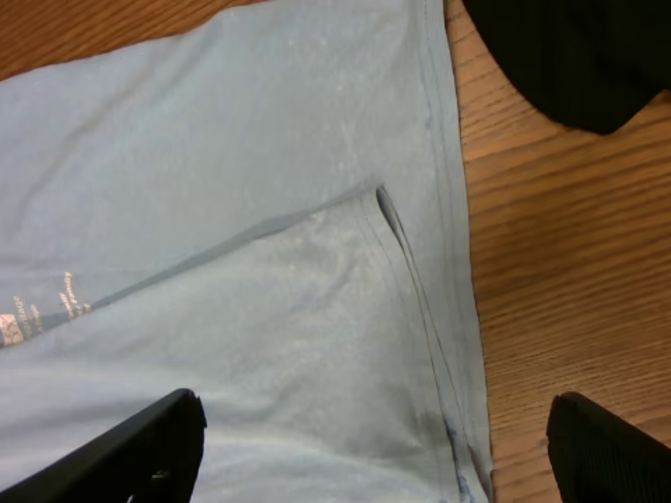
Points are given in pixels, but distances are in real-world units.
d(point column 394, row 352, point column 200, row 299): 126 mm
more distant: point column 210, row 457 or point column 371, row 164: Point column 210, row 457
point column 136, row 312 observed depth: 309 mm
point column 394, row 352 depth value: 264 mm
